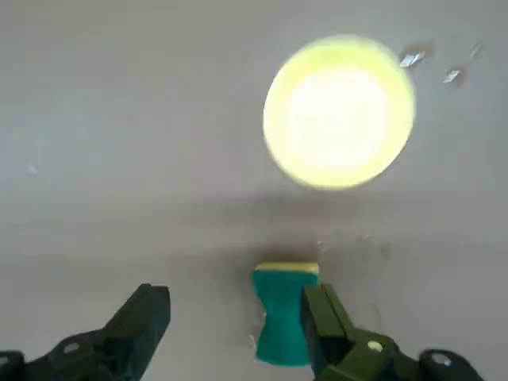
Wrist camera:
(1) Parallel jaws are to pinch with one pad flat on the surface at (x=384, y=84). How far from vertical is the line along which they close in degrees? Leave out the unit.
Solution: 57
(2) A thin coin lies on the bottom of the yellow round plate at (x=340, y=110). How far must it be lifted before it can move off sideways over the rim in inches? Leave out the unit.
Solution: 1.5
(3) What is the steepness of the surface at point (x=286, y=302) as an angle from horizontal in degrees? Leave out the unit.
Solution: 3
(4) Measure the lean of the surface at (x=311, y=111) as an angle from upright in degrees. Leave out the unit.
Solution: 86
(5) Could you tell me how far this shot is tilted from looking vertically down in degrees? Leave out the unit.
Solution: 16
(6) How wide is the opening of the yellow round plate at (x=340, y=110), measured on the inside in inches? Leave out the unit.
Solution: 4.3
